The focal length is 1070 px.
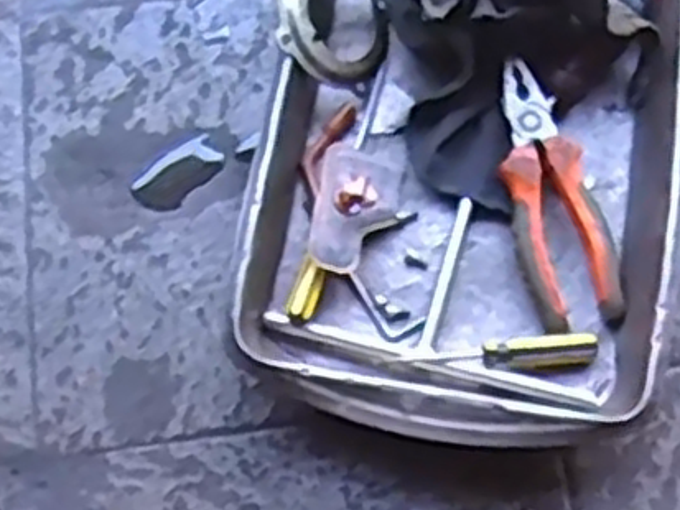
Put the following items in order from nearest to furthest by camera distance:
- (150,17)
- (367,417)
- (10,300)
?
1. (367,417)
2. (10,300)
3. (150,17)

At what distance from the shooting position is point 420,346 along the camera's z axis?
61.7 cm

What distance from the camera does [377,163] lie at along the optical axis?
66.0 centimetres

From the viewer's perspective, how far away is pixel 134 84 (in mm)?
694

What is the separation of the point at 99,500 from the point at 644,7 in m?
0.446

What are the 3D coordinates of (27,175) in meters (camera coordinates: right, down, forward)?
(-0.196, -0.050, 0.672)

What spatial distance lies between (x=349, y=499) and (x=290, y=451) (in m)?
0.043

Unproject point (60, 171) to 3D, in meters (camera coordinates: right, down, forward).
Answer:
(-0.176, -0.052, 0.673)

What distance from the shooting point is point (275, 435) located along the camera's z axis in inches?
24.31

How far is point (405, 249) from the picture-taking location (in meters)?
0.648

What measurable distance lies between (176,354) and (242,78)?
18.6 cm

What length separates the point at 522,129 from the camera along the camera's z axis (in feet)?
2.121

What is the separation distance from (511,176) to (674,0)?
0.153m

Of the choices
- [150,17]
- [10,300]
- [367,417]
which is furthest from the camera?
[150,17]

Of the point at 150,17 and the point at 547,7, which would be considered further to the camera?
the point at 150,17

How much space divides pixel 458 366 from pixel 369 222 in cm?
9.9

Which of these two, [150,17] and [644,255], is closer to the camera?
[644,255]

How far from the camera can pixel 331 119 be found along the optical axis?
2.192 feet

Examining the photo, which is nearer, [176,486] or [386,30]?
[176,486]

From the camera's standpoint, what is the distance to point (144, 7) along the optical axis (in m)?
0.712

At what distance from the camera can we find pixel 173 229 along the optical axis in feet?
2.161

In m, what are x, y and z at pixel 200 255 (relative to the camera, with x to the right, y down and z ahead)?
(-0.085, 0.000, 0.652)

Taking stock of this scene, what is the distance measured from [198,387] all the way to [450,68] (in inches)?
9.84
